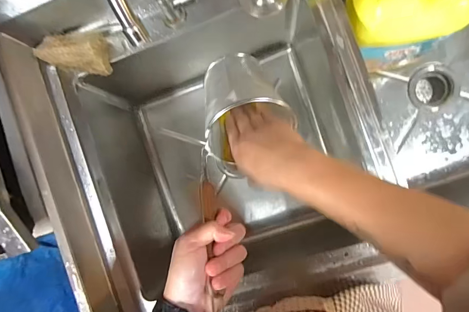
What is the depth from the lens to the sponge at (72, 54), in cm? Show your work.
Edges: (33, 49), (110, 59)
Actual size parallel to the image plane ≈ 13.9 cm
Apparent size = sqrt((110 - 33)^2 + (59 - 49)^2) = 78 px
Focal length ≈ 320 px
Depth = focal length * actual size / apparent size = 320 * 13.9 / 78 = 57.0 cm
